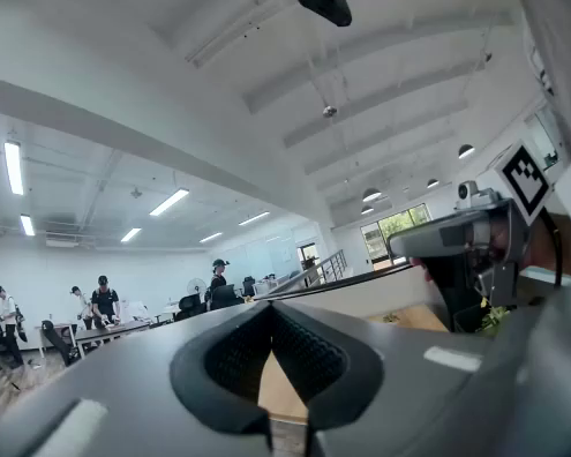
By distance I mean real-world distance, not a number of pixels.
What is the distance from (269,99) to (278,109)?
512 mm

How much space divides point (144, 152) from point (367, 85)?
12.611 ft

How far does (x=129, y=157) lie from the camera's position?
235.1 cm

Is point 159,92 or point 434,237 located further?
point 159,92

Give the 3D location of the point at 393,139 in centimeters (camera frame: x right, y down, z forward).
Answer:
(330.7, -263.7, 445.0)

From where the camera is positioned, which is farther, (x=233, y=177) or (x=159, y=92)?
(x=233, y=177)

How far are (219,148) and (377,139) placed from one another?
4659 mm

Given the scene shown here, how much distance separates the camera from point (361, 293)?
112.8 cm

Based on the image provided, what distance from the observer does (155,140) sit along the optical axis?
2.818 ft

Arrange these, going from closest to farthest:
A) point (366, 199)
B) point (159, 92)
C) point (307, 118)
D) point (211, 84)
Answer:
point (159, 92), point (211, 84), point (307, 118), point (366, 199)

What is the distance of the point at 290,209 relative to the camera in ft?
11.485

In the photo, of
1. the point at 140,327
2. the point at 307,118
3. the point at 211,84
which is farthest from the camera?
the point at 307,118

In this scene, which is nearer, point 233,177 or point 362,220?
point 233,177

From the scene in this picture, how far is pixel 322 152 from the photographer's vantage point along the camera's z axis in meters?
4.565

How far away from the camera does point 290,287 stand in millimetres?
2248

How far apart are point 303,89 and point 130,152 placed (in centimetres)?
288.4

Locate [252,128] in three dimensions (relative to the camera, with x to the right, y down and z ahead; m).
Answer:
(-0.492, -1.514, 2.365)

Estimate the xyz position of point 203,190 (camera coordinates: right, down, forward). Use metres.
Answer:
(-2.246, -1.025, 4.407)

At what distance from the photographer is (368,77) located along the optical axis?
2447 mm

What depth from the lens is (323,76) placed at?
2272mm

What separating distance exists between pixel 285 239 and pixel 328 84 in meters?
4.949

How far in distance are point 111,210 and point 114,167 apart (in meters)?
2.242

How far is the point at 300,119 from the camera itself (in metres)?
3.227
